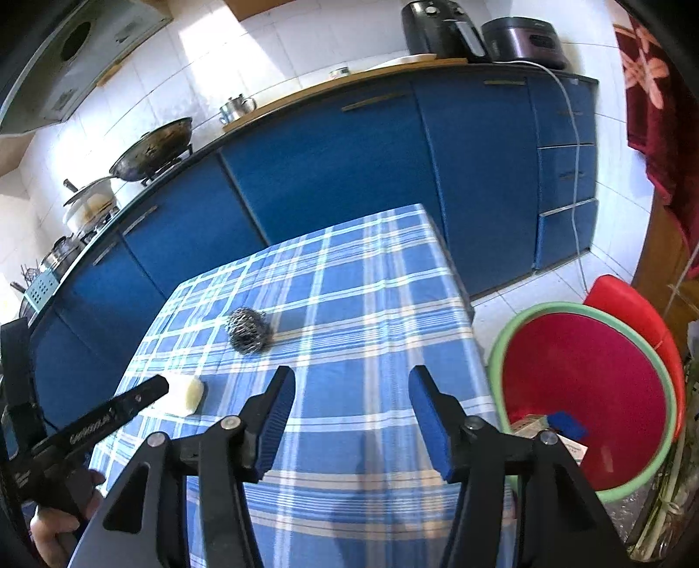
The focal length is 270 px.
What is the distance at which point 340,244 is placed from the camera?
393 mm

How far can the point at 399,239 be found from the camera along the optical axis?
0.35 meters

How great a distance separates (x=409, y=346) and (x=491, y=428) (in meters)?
0.15

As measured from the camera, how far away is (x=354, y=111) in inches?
19.07

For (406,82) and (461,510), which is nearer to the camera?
(461,510)

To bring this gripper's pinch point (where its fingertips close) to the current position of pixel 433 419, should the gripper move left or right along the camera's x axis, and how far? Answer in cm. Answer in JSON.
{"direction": "right", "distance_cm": 2.8}

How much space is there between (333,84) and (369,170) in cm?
22.9

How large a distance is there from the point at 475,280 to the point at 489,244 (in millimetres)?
142

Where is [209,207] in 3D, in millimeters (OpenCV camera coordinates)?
(-346, -235, 565)

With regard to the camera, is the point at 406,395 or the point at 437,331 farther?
the point at 437,331

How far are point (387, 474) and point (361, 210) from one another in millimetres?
600

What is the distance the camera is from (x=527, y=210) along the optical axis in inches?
27.73

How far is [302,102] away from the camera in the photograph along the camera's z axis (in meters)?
0.45

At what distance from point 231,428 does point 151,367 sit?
0.40 meters

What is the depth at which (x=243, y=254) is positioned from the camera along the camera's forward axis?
66.1cm

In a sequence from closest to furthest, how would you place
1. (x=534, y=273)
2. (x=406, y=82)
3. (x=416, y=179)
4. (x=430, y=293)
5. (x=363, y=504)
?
(x=363, y=504) → (x=430, y=293) → (x=406, y=82) → (x=416, y=179) → (x=534, y=273)

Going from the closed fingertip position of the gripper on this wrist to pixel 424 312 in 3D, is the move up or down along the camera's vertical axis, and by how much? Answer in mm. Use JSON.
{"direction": "up", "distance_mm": 28}

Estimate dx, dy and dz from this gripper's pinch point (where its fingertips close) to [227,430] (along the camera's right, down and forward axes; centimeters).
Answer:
(-4.0, 0.4, -5.7)

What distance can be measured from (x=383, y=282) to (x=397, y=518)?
231 mm

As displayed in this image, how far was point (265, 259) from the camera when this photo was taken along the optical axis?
0.45 m

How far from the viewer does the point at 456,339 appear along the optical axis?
8.33 inches

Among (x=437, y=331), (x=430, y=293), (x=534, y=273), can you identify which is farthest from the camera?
(x=534, y=273)

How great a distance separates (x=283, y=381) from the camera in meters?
0.11

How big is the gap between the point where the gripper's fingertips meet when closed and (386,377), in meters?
0.09

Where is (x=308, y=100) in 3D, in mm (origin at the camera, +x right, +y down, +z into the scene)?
(-89, -434, 450)

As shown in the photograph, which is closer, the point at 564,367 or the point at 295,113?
the point at 564,367

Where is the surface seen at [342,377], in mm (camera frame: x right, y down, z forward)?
(-7, 64, 226)
